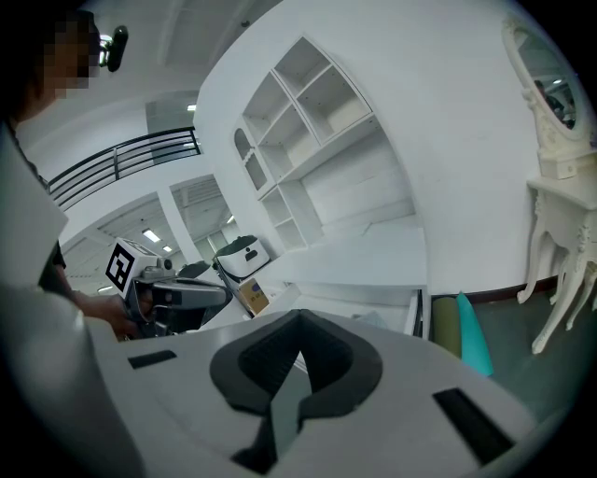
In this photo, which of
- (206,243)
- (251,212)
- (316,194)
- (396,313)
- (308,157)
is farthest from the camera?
(206,243)

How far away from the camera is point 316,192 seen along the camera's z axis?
1.051 metres

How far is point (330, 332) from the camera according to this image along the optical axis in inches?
2.79

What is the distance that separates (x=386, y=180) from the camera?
0.700 meters

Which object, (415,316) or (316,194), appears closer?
(415,316)

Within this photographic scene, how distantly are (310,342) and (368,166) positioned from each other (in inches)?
35.84

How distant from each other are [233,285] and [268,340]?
1.691 meters

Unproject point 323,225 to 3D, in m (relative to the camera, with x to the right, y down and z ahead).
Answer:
(0.199, -0.113, 1.141)

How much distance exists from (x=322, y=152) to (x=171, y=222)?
7.338 feet

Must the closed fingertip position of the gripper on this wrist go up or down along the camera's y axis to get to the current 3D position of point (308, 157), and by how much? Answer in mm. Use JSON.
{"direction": "up", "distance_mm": 495}

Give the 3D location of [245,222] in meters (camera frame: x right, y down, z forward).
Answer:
(-0.811, -0.252, 2.066)

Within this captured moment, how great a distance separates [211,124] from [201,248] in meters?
5.228

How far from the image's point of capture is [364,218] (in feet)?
2.918

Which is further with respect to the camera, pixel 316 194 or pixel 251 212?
pixel 251 212

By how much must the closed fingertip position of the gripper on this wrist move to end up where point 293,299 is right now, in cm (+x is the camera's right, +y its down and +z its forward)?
(-2.2, 25.6, 58.6)

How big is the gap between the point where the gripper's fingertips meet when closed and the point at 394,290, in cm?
40.9

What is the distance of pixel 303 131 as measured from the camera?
0.862 meters

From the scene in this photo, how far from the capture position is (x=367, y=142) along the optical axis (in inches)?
26.12

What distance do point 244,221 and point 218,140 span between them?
4.142 feet

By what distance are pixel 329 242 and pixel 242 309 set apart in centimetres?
116.9

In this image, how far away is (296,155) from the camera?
100.3 centimetres

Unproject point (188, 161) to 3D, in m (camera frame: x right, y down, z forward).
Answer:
(-1.906, -1.355, 1.890)

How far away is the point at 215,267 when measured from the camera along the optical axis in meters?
1.696

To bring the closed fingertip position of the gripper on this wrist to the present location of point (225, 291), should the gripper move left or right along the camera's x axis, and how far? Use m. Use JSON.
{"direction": "left", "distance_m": 0.100}

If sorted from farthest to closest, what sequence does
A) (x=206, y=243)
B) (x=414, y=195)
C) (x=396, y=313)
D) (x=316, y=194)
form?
(x=206, y=243) → (x=316, y=194) → (x=414, y=195) → (x=396, y=313)

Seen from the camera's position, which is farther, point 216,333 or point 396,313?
point 396,313

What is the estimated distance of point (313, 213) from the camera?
44.11 inches
